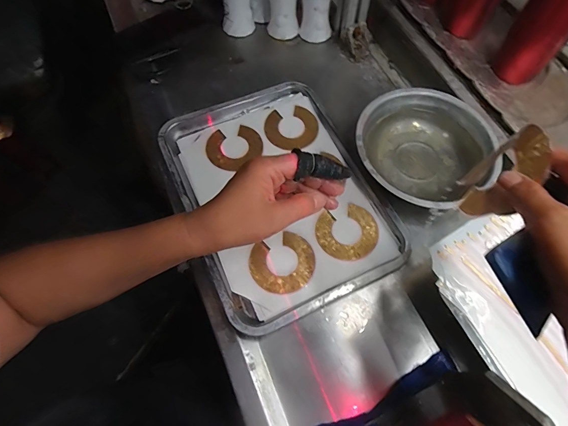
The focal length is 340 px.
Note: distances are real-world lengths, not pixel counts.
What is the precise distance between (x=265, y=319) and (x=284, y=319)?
26 mm

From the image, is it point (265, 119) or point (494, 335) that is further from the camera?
point (265, 119)

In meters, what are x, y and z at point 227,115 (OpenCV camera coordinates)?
(-0.089, -0.156, 0.550)

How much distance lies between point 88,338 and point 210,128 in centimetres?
108.1

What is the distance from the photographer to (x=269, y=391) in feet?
1.268

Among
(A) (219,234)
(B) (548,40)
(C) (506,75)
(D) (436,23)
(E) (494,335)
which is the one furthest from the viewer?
(D) (436,23)

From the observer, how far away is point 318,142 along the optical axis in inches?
20.71

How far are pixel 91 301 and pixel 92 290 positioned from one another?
0.019 meters

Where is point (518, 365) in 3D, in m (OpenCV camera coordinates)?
(0.242, 0.157, 0.339)

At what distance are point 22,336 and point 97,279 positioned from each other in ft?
0.310

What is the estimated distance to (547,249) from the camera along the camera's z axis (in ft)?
0.658

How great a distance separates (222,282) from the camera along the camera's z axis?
0.421 meters

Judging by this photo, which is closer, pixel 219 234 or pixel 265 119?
pixel 219 234

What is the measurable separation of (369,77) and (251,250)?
1.249 feet

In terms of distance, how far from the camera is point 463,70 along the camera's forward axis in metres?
0.571

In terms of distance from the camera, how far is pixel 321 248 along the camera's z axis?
0.454 m

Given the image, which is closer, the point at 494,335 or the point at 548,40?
the point at 494,335

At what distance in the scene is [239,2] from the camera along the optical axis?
61.7 centimetres

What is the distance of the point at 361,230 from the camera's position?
1.526 ft

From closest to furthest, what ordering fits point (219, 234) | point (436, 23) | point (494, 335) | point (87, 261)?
point (219, 234) → point (87, 261) → point (494, 335) → point (436, 23)

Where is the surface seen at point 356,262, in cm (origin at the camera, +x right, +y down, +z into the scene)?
(9.5, 6.5, 43.9)

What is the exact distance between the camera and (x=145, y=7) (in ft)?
2.205

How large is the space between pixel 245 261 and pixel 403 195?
22.0 cm
